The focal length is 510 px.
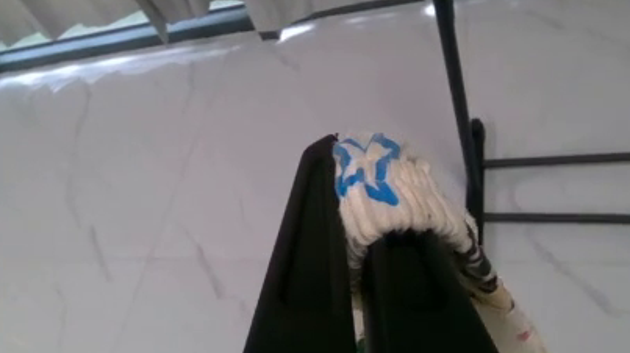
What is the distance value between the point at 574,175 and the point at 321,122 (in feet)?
2.116

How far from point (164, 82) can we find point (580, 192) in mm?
1337

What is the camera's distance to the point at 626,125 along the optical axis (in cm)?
112.8

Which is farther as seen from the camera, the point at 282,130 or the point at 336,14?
the point at 336,14

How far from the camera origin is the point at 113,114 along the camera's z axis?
5.695 ft

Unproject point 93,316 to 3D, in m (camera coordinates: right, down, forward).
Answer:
(-0.552, 0.349, 1.247)

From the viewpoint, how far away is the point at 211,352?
1093 millimetres

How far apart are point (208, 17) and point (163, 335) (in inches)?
44.16

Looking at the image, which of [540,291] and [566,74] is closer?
[540,291]

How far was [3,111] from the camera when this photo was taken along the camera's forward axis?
1973 mm

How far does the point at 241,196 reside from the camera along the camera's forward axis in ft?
4.412

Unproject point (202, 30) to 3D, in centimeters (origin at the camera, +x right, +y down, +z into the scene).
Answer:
(-40.7, -53.0, 181.3)

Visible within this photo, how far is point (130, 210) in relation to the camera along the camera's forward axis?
1.437m

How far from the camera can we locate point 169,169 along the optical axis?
1.491 metres

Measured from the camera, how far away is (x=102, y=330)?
1.213m

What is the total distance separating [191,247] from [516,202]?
2.565ft

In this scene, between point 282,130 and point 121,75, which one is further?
point 121,75

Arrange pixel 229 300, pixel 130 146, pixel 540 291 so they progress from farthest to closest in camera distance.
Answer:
pixel 130 146 > pixel 229 300 > pixel 540 291

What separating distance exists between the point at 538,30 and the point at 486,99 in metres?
0.277

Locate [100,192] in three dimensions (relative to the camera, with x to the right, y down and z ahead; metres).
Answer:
(-0.651, 0.050, 1.521)

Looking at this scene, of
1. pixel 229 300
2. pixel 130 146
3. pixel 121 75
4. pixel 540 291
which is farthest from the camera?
pixel 121 75

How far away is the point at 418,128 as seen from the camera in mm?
1301

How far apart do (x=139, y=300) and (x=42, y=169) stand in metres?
0.733
